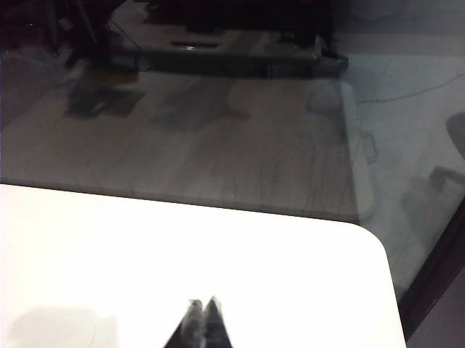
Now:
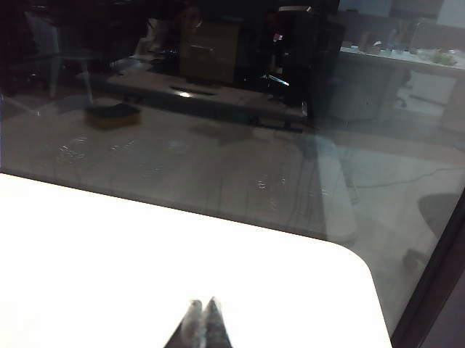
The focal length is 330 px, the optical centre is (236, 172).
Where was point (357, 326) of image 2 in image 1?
[370, 316]
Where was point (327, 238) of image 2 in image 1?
[343, 218]
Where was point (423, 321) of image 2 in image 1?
[439, 281]
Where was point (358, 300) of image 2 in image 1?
[372, 288]
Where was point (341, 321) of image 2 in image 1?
[355, 313]
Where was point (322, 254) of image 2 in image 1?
[337, 239]
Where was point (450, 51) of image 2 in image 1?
out of view
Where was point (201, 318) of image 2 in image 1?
on the gripper
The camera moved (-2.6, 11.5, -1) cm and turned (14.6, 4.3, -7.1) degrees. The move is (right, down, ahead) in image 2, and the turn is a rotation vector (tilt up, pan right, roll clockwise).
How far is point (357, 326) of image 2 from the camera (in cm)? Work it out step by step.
Same point in image 1: (370, 316)
Lens distortion: small
With the camera's turn undone = (370, 316) rotated by (-14.6, -4.3, 7.1) degrees = (335, 443)
Parallax in y = 443 − 326 = 117 px
Pixels from centre = 443 − 172 = 271 px
Depth = (focal length × move down − pixels from centre × move ahead) / parallax = (330 × 11.5 − 271 × (-1)) / 117 = (3795 − (-271)) / 117 = 4066 / 117 = 34.8 cm
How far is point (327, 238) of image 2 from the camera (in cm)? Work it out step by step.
Same point in image 1: (343, 218)
Lens distortion: small
With the camera's turn undone = (343, 218) rotated by (-14.6, -4.3, 7.1) degrees = (311, 319)
Parallax in y = 319 − 238 = 81 px
Pixels from centre = 319 − 172 = 147 px
Depth = (focal length × move down − pixels from centre × move ahead) / parallax = (330 × 11.5 − 147 × (-1)) / 81 = (3795 − (-147)) / 81 = 3942 / 81 = 48.7 cm
